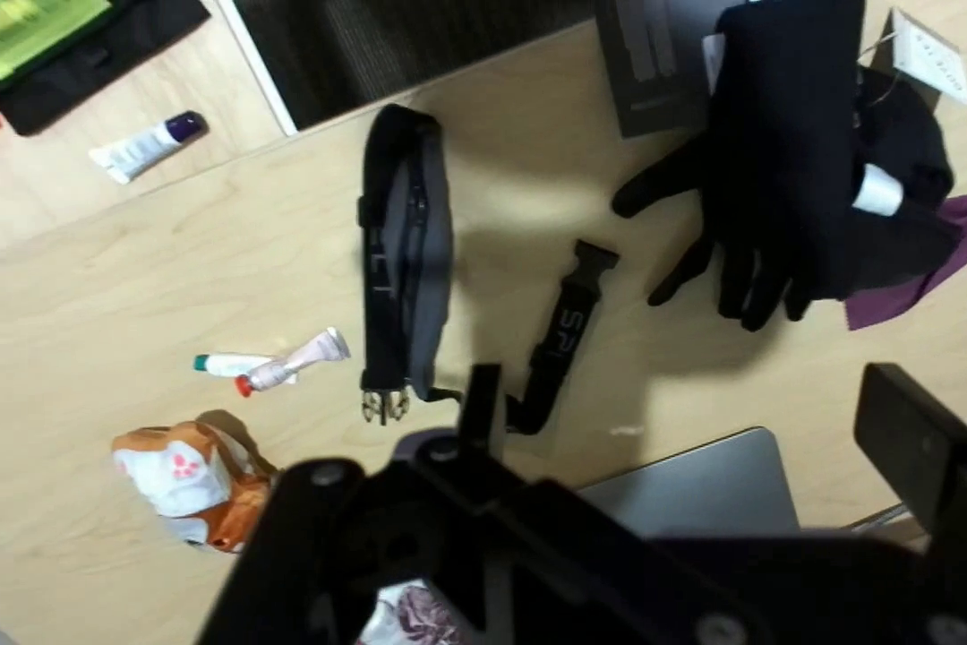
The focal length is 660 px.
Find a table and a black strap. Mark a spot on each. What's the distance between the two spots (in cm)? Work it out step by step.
Table: pixel (82, 349), depth: about 47.7 cm
Black strap: pixel (564, 323), depth: about 49.5 cm
Offset across the image: about 35.0 cm
Depth offset = 49.5 - 47.7 = 1.8 cm
Distance = sqrt(offset across the image^2 + depth offset^2) = sqrt(35.0^2 + 1.8^2) = 35.0 cm
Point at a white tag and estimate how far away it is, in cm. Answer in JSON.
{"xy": [933, 58], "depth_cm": 41.9}
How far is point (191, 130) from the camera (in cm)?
47.6
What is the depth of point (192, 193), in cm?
43.6
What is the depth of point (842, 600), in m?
0.084
